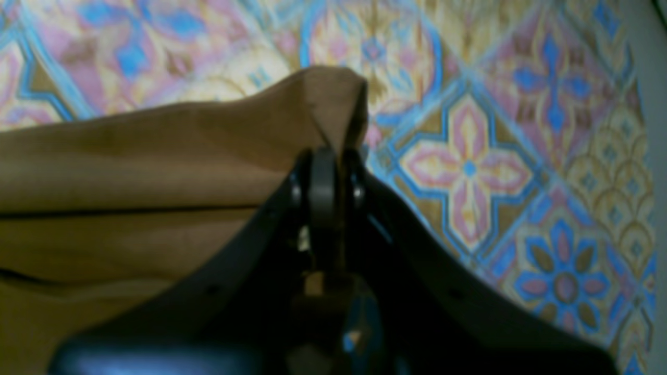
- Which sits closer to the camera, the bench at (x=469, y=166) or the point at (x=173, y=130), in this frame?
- the point at (x=173, y=130)
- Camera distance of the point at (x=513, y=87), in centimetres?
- about 21.5 centimetres
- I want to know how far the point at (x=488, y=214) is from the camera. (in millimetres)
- about 194 millimetres
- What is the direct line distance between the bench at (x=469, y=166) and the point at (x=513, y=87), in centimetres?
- about 7.7 centimetres
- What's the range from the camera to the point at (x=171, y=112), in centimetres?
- about 12.9 centimetres
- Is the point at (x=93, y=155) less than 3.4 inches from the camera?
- no
